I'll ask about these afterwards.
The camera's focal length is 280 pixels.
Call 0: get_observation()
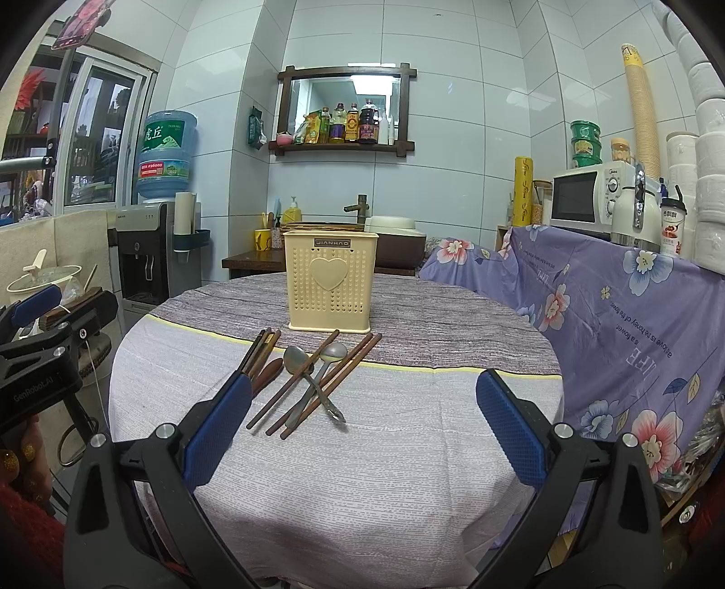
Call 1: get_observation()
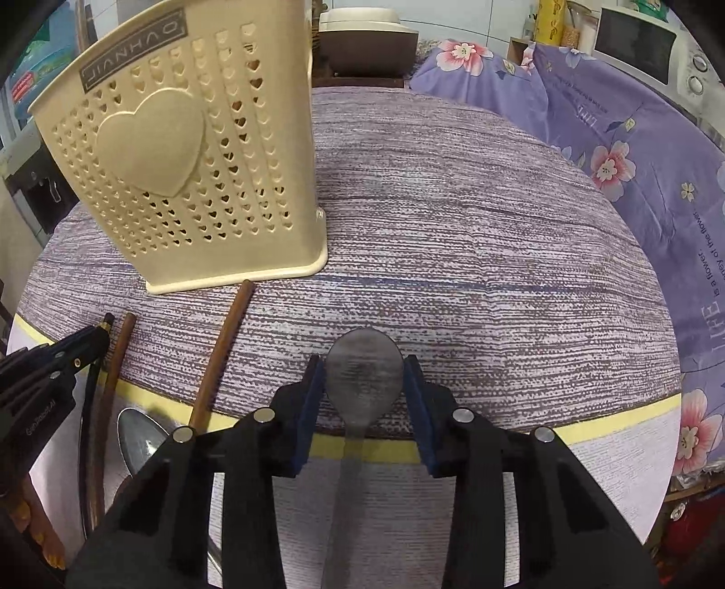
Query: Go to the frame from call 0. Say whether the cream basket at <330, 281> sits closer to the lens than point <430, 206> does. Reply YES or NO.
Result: YES
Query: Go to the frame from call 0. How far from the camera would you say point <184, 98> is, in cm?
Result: 92.8 centimetres
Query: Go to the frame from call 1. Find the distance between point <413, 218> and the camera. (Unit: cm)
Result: 18.8 centimetres
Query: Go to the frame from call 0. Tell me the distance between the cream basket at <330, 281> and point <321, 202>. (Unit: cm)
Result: 112.4 centimetres
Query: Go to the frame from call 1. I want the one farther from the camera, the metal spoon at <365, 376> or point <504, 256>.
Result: point <504, 256>
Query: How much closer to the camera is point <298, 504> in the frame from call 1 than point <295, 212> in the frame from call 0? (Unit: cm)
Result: 130.3 centimetres
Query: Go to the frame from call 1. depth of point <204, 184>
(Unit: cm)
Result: 10.0 centimetres
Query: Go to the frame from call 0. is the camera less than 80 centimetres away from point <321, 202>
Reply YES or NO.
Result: NO
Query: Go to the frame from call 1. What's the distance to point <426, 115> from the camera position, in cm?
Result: 31.5 centimetres
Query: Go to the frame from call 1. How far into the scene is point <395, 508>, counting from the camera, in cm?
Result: 9.1 centimetres
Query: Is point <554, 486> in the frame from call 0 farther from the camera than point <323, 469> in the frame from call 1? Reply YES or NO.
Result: NO
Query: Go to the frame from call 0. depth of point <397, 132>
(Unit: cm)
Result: 128.2 centimetres
